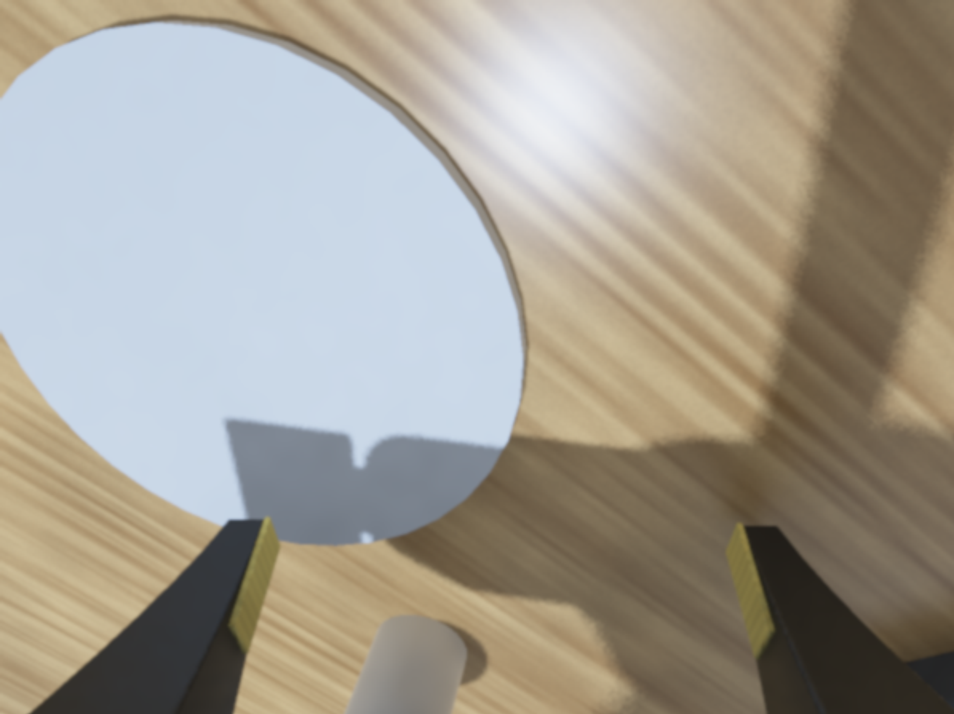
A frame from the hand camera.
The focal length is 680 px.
After going 0.01 m forward, am I still short of the coaster located at (254,283)?
Yes

am I lined up on the point at (790,470) to within 0.035 m
No

How far should you strafe to line up with the coaster located at (254,283) (m)?
Left: 0.043 m

How far forward must the end effector still travel before its fingertips draw even with the point at (170,58) (m)?
0.029 m

For the point at (170,58), what's the left/right correction for the gripper (m)?
Left: 0.049 m

how much further does the gripper need to advance to be level with the point at (790,470)
Use m.
0.006 m

